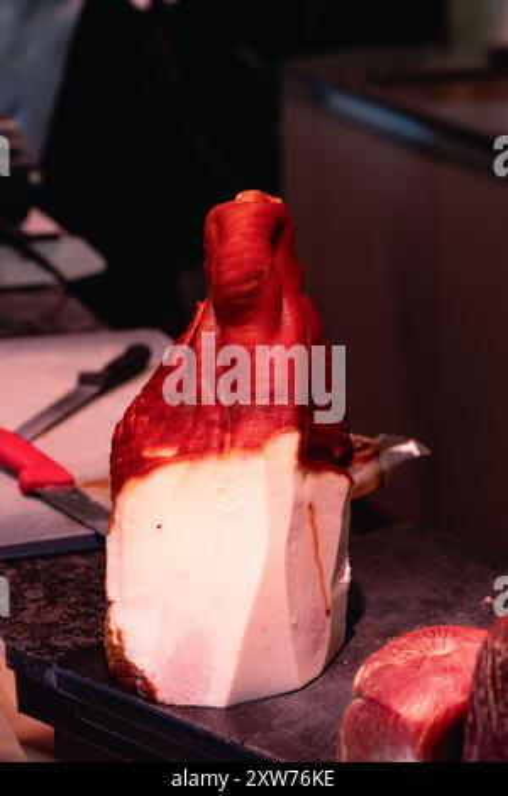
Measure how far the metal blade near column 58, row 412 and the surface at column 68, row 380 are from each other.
around 13cm
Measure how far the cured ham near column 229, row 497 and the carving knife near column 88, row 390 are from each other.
around 66cm
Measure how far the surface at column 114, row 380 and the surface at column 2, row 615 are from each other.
around 52cm
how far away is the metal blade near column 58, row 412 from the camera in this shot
around 223cm
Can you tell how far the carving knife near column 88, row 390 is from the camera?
around 229cm
